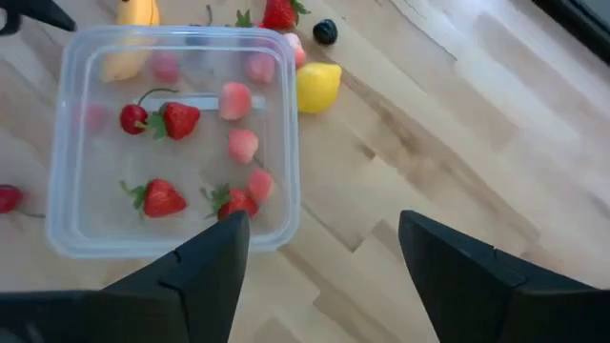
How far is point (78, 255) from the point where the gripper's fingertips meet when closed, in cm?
18.4

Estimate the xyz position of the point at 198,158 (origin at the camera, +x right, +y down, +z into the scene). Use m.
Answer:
(-0.097, -0.012, 0.286)

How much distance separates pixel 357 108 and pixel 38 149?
0.969 feet

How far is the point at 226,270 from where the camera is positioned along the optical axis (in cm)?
8.0

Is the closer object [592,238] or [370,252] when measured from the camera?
[370,252]

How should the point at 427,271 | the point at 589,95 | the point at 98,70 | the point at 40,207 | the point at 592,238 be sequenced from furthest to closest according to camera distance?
the point at 589,95
the point at 592,238
the point at 98,70
the point at 40,207
the point at 427,271

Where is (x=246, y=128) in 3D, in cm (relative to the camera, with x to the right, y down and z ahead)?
(-5.5, -4.1, 29.6)

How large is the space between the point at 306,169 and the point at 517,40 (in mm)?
285

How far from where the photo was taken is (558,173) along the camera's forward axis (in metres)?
0.325

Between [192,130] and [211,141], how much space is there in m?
0.022

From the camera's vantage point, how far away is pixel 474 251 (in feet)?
0.245

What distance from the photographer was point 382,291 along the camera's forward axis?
0.933 ft

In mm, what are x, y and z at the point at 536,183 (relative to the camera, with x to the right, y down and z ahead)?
(241, 12, 321)

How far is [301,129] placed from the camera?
303 mm

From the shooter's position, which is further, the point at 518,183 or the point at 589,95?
the point at 589,95

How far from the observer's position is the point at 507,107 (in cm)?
33.2

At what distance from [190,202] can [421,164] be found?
225 mm

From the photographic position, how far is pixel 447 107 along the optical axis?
0.324 meters

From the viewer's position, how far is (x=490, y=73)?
0.337m

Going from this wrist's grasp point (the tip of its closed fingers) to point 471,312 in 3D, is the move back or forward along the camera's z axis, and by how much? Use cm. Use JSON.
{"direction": "back", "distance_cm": 3.8}

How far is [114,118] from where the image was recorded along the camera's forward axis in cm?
28.4

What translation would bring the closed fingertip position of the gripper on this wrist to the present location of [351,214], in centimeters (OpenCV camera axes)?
(3.4, 2.2, 18.4)

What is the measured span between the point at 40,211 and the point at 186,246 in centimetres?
27.3

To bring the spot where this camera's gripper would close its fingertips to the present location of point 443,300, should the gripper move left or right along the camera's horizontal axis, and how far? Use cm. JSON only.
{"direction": "right", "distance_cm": 2.6}

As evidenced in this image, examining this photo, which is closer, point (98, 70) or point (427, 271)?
point (427, 271)

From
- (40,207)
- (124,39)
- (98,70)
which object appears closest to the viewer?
(124,39)

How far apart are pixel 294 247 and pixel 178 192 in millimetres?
115
